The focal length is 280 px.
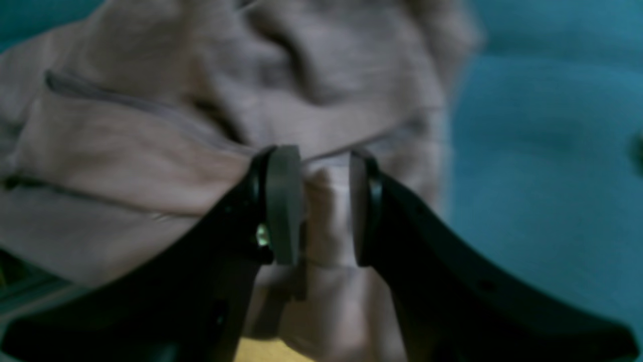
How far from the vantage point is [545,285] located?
133 mm

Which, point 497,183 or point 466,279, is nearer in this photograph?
point 466,279

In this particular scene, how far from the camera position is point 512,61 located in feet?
0.407

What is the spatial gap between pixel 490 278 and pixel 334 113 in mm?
88

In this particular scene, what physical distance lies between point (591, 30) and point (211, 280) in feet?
0.575

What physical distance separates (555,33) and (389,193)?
0.113 m

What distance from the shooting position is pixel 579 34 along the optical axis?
118mm

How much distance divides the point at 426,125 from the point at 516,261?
80 millimetres

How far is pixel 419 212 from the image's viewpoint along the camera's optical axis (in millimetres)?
77

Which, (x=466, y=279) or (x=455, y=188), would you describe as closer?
(x=466, y=279)

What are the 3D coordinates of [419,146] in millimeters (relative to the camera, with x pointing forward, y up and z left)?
(127, 16, -45)

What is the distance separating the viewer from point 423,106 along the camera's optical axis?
122 mm

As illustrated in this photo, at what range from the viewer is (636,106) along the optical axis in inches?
4.63

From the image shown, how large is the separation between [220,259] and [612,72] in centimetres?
17.2

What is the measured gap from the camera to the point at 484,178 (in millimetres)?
132

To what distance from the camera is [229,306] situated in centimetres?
7.4

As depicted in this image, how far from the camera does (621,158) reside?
4.76 inches

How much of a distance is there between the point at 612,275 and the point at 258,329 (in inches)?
7.13

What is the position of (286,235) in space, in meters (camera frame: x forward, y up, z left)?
(0.086, -0.017, 0.011)

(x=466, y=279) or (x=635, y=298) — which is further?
(x=635, y=298)

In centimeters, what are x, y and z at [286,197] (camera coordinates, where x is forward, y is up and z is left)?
(8.3, -0.5, 1.1)
